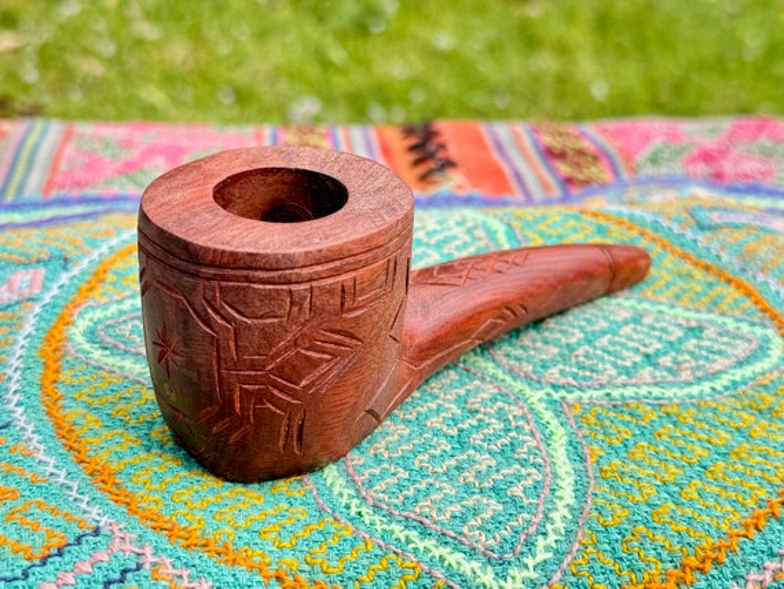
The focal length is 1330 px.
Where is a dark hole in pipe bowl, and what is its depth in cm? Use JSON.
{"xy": [281, 194], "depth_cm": 22.4}
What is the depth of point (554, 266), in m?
0.262
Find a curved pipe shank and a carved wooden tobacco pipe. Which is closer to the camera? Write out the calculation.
Curved pipe shank: at (497, 303), depth ~ 25.1 cm
Carved wooden tobacco pipe: at (317, 304), depth ~ 19.8 cm
Compare the depths: 19.8 < 25.1
Answer: carved wooden tobacco pipe
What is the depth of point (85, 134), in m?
0.372
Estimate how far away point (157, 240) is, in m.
0.198
